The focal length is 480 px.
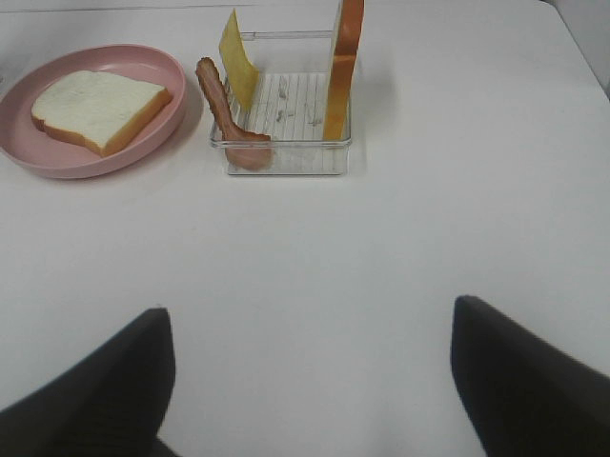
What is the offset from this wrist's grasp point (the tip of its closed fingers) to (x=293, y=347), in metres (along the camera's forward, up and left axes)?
(0.237, -0.071, 0.010)

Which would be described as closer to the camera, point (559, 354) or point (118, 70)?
point (559, 354)

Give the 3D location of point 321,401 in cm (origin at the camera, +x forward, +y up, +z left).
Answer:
(33.2, -13.2, -1.1)

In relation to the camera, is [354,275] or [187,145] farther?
[187,145]

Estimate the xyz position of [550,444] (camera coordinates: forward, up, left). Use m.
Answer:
(0.078, -0.038, -0.039)

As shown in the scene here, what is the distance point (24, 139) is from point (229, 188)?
0.23 meters

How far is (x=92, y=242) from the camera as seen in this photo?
43.3cm

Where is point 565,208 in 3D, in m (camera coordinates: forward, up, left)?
(0.427, 0.003, -0.230)

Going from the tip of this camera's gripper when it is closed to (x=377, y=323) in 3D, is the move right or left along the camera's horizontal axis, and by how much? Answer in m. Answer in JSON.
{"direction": "right", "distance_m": 0.055}

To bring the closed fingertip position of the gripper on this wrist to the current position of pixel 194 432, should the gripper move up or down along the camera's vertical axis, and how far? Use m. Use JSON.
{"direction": "down", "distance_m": 0.118}

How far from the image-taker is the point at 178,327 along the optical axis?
0.37 metres

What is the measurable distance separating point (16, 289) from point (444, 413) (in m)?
0.35

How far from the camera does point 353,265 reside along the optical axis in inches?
15.78

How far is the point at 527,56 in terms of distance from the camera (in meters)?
0.57

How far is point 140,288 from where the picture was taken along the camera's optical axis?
39.9cm

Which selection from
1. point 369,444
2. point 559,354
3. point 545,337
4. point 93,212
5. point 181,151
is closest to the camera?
point 559,354

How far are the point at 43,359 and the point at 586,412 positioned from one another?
38.9 centimetres

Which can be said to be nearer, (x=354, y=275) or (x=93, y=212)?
(x=354, y=275)

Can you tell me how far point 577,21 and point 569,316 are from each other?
402mm

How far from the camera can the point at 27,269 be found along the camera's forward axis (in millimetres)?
417

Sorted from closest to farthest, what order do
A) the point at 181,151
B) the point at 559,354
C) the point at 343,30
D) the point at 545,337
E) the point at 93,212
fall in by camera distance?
1. the point at 559,354
2. the point at 545,337
3. the point at 343,30
4. the point at 93,212
5. the point at 181,151

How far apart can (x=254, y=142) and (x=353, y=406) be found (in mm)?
243

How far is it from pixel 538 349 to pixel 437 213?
350 mm

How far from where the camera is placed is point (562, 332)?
0.35 m

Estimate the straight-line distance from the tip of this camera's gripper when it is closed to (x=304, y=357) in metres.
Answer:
0.24

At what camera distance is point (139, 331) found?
0.10m

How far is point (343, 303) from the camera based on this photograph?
379 millimetres
